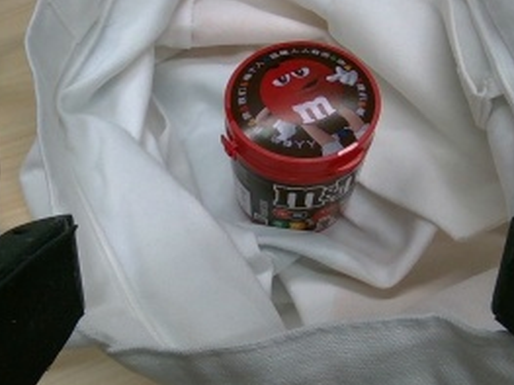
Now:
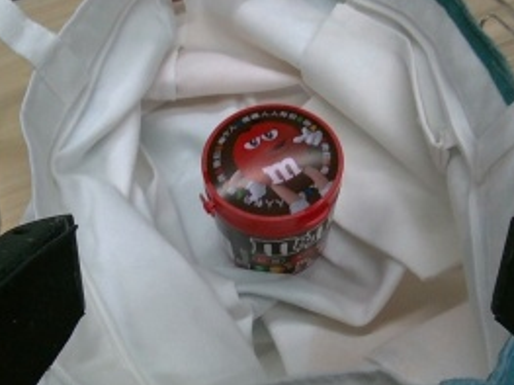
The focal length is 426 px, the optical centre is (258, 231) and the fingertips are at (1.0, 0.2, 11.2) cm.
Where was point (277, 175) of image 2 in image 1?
[309, 114]
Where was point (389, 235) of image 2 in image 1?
[419, 194]
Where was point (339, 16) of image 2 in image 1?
out of view
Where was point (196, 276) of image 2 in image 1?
[214, 223]
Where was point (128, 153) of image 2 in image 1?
[139, 97]
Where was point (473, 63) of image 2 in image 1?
out of view
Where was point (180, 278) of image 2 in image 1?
[197, 224]
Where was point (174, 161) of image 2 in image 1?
[188, 113]
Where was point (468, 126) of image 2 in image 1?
out of view
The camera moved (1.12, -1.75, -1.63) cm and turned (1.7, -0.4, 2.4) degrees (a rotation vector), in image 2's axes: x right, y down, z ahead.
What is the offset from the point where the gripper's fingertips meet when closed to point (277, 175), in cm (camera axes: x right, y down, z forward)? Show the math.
Match in image 1: (309, 114)
Lens distortion: small
With the camera's turn undone = (309, 114) rotated by (-1.7, 0.4, -2.4) degrees = (307, 125)
Disparity in y = 125 - 175 = -50 px
Pixels from centre = 125 - 231 = -106 px
Depth = (focal length * move down - pixels from centre * move ahead) / disparity = (426 * (-1.75) - (-106) * (-1.63)) / (-50) = (-745.5 - 172.78) / (-50) = -918.28 / (-50) = 18.4 cm
Right of the camera = (x - centre x) * depth / focal length = (277 - 258) * 18.4 / 426 = 0.8 cm
Down from the camera = (y - centre y) * depth / focal length = (175 - 231) * 18.4 / 426 = -2.4 cm
From the fingertips = (right, down, depth) - fingertips = (0.8, -2.4, 18.4) - (1.0, 0.2, 11.2) = (-0.2, -2.6, 7.2) cm
Is that point where the fingertips would close? no
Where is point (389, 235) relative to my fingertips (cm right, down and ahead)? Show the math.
Match in image 1: (419, 194)
Lens distortion: small
With the camera's turn undone = (419, 194) rotated by (-1.7, 0.4, -2.4) degrees = (421, 200)
Disparity in y = 200 - 235 = -35 px
Pixels from centre = 200 - 231 = -31 px
Depth = (focal length * move down - pixels from centre * move ahead) / disparity = (426 * (-1.75) - (-31) * (-1.63)) / (-35) = (-745.5 - 50.53) / (-35) = -796.03 / (-35) = 22.7 cm
Right of the camera = (x - centre x) * depth / focal length = (389 - 258) * 22.7 / 426 = 7.0 cm
Down from the camera = (y - centre y) * depth / focal length = (235 - 231) * 22.7 / 426 = 0.2 cm
From the fingertips = (right, down, depth) - fingertips = (7.0, 0.2, 22.7) - (1.0, 0.2, 11.2) = (6.0, 0.0, 11.5) cm
Is that point where the fingertips would close? no
